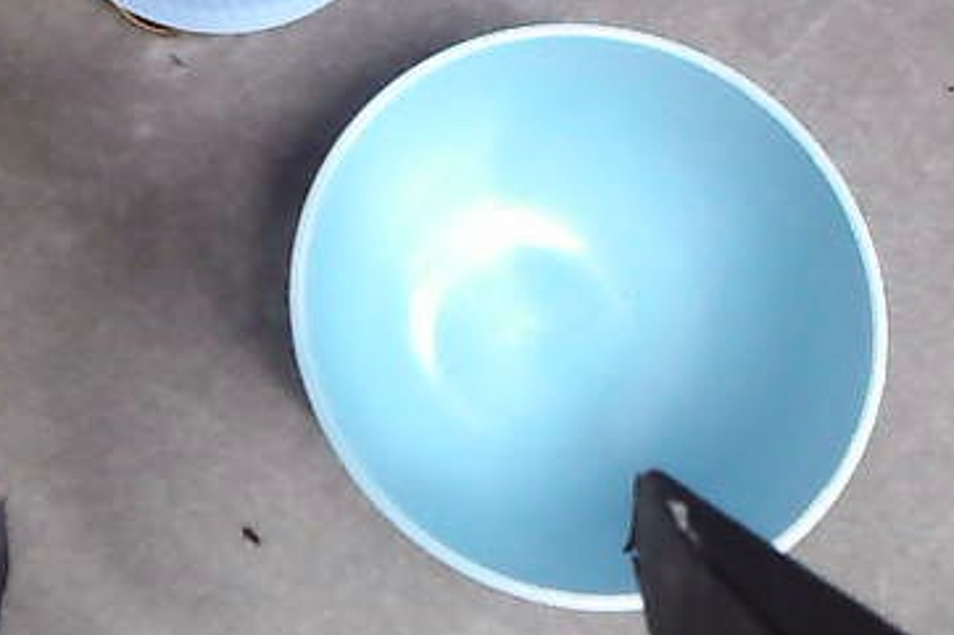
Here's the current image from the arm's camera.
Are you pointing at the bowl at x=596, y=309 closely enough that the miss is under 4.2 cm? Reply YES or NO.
NO
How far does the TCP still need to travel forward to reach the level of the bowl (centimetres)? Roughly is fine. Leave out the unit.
17
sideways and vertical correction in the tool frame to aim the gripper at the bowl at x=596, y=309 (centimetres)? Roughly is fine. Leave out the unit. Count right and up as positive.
[7, -5]
